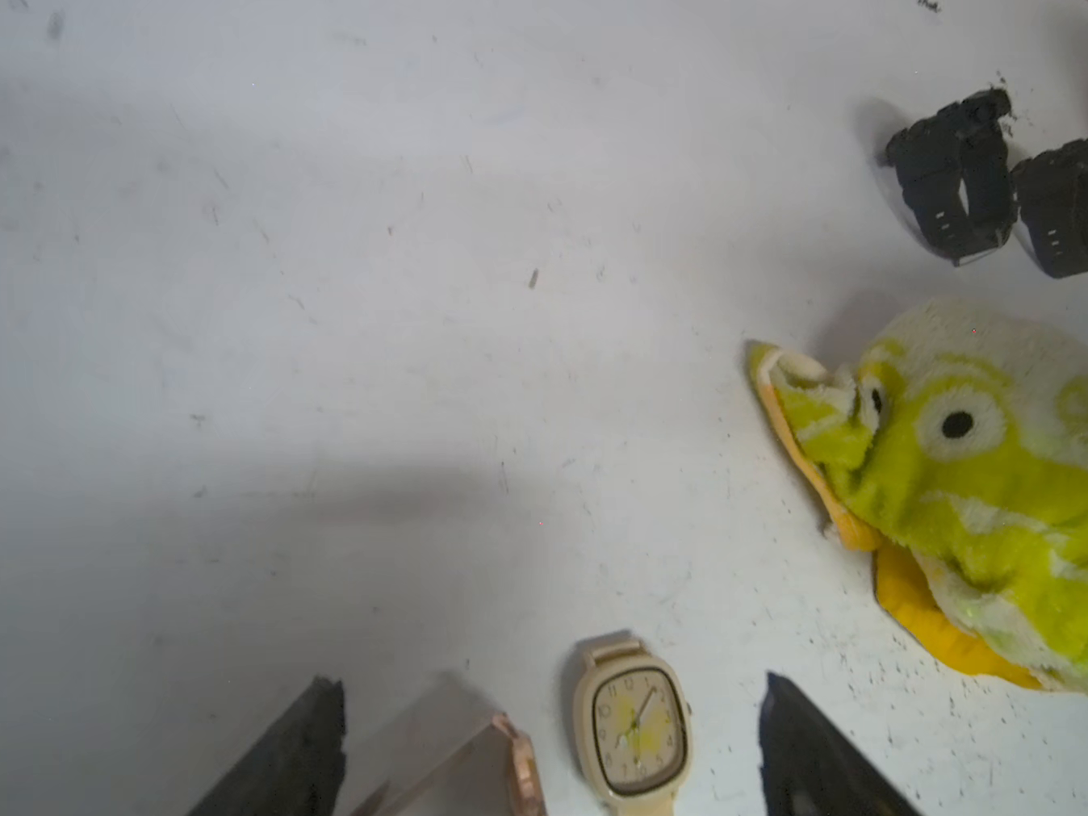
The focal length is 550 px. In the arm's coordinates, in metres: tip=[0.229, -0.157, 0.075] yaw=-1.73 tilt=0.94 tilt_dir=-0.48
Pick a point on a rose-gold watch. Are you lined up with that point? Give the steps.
Rose-gold watch: pixel (524, 803)
Going straight down, the gripper lands at: (458, 684)
Gap right in the picture ≈ 0.008 m
Gap up in the picture ≈ -0.021 m
Picture right, in the arm's axes = (cos(yaw), sin(yaw)) = (cos(-1.73), sin(-1.73)) = (-0.159, -0.987)
Picture up, in the arm's axes = (-sin(yaw), cos(yaw)) = (0.987, -0.159)
Move = gap right × picture right + gap up × picture up = 0.008 × (-0.159, -0.987) + (-0.021) × (0.987, -0.159) = (-0.022, -0.005) m
Goal = tip + move = (0.229, -0.157) + (-0.022, -0.005) = (0.207, -0.162) m
Distance to move = √((-0.022)² + (-0.005)²) = 0.023 m
Lined up (within 0.02 m)? 0.023 ≥ 0.02, so no
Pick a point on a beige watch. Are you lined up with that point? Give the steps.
Beige watch: pixel (633, 741)
Going straight down, the gripper lands at: (458, 684)
Gap right in the picture ≈ 0.048 m
Gap up in the picture ≈ -0.015 m
Picture right, in the arm's axes = (cos(yaw), sin(yaw)) = (cos(-1.73), sin(-1.73)) = (-0.159, -0.987)
Picture up, in the arm's axes = (-sin(yaw), cos(yaw)) = (0.987, -0.159)
Move = gap right × picture right + gap up × picture up = 0.048 × (-0.159, -0.987) + (-0.015) × (0.987, -0.159) = (-0.022, -0.045) m
Goal = tip + move = (0.229, -0.157) + (-0.022, -0.045) = (0.207, -0.202) m
Distance to move = √((-0.022)² + (-0.045)²) = 0.050 m
Lined up (within 0.02 m)? 0.050 ≥ 0.02, so no
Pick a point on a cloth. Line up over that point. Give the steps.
Cloth: pixel (1015, 526)
Going straight down, the gripper lands at: (458, 684)
Gap right in the picture ≈ 0.151 m
Gap up in the picture ≈ 0.038 m
Picture right, in the arm's axes = (cos(yaw), sin(yaw)) = (cos(-1.73), sin(-1.73)) = (-0.159, -0.987)
Picture up, in the arm's axes = (-sin(yaw), cos(yaw)) = (0.987, -0.159)
Move = gap right × picture right + gap up × picture up = 0.151 × (-0.159, -0.987) + 0.038 × (0.987, -0.159) = (0.013, -0.155) m
Goal = tip + move = (0.229, -0.157) + (0.013, -0.155) = (0.242, -0.312) m
Distance to move = √(0.013² + (-0.155)²) = 0.156 m
Lined up to begin with (within 0.02 m)? 0.156 ≥ 0.02, so no
